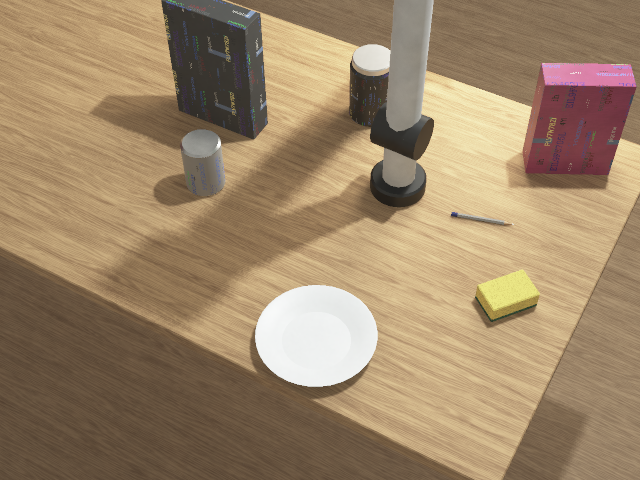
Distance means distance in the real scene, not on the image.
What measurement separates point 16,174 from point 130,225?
0.270 meters

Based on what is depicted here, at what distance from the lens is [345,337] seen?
1606mm

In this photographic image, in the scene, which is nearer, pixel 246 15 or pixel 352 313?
pixel 352 313

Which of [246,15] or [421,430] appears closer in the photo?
[421,430]

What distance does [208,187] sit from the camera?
5.890 ft

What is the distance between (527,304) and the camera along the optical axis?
5.349 ft

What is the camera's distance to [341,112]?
1.963m

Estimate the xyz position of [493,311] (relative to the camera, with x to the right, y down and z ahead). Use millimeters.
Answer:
(288, 119, 1604)

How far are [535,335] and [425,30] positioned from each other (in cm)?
53.3

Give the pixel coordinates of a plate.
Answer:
(316,335)

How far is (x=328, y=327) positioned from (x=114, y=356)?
46.18 inches

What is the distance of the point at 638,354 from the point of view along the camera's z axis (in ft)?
8.588

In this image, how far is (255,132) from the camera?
6.254ft

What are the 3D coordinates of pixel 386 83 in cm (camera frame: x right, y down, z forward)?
(12.7, -30.0, 185.1)

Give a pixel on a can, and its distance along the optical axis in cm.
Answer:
(203, 162), 174.4 cm

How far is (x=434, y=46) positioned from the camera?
3.462 m

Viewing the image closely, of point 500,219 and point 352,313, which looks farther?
point 500,219

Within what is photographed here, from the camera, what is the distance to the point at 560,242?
173.8 cm

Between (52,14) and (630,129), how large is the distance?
6.281ft
